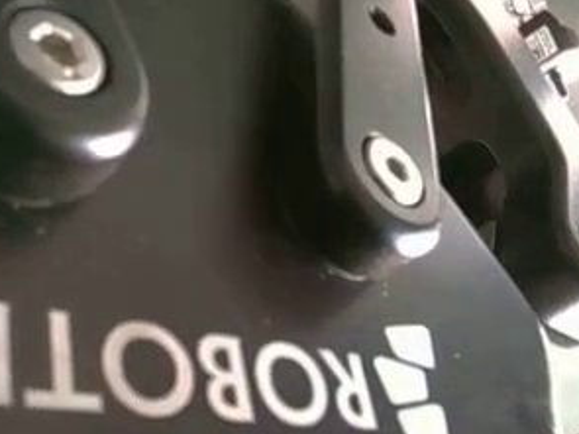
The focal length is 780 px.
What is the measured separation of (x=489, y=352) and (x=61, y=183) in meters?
0.056

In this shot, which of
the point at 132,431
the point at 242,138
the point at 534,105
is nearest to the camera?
the point at 132,431

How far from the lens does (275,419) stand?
0.071 m

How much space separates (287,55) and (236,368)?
0.149ft

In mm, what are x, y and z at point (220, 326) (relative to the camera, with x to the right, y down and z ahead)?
(-6, 10, 72)

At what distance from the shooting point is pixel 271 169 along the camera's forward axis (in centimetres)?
8.7

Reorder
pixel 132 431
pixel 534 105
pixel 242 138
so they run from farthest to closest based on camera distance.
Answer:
pixel 534 105 → pixel 242 138 → pixel 132 431

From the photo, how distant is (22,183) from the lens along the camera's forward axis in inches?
2.42

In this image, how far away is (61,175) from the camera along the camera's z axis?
0.062 metres

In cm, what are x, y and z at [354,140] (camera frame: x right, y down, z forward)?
(0.7, -0.8, 8.5)

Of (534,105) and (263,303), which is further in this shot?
(534,105)

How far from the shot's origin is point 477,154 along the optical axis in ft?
0.446

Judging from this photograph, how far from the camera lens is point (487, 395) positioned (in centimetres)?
9.1

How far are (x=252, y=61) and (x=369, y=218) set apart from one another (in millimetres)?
26

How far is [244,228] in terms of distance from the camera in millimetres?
80

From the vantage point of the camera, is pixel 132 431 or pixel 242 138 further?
pixel 242 138

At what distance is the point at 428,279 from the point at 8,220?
51 millimetres

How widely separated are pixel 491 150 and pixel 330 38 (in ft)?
0.160

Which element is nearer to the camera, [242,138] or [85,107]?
[85,107]

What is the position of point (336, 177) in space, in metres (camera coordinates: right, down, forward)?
(0.005, -0.004, 0.082)

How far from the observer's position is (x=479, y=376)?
0.091 meters

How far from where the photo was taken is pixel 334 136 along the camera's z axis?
0.085 meters
